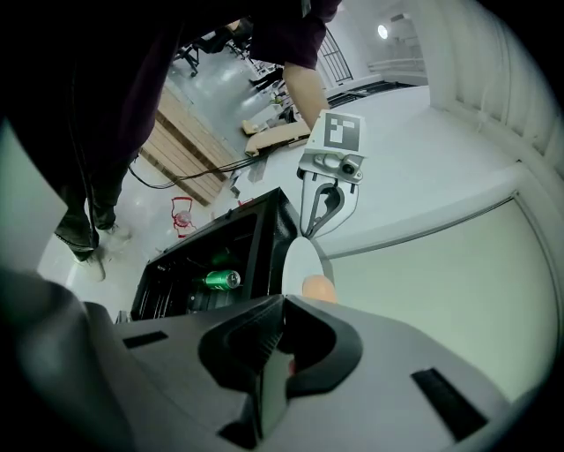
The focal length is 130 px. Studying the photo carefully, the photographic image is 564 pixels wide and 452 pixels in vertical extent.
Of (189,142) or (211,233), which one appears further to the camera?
(189,142)

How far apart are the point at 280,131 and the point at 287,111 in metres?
1.09

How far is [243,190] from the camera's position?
1.59m

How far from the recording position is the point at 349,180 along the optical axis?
0.19m

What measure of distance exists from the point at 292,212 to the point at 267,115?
2.50 meters

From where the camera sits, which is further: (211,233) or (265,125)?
(265,125)

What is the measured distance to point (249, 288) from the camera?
5.00 inches

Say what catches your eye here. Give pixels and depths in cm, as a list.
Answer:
- green can [220,280]: 37.9 cm

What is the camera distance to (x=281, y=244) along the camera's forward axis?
0.514 ft

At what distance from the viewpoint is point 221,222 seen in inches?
9.62

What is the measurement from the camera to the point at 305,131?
1.42 metres

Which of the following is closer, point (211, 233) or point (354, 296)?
point (211, 233)

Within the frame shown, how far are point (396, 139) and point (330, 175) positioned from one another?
1.17m

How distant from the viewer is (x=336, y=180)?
0.20m

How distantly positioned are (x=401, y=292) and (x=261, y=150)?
6.712 feet

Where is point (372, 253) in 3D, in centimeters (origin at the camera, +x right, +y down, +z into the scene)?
(48.5, 14.7, 65.5)

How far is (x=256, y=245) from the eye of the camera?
0.506ft

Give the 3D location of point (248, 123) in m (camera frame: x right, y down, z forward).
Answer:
(-0.589, -1.702, 1.814)
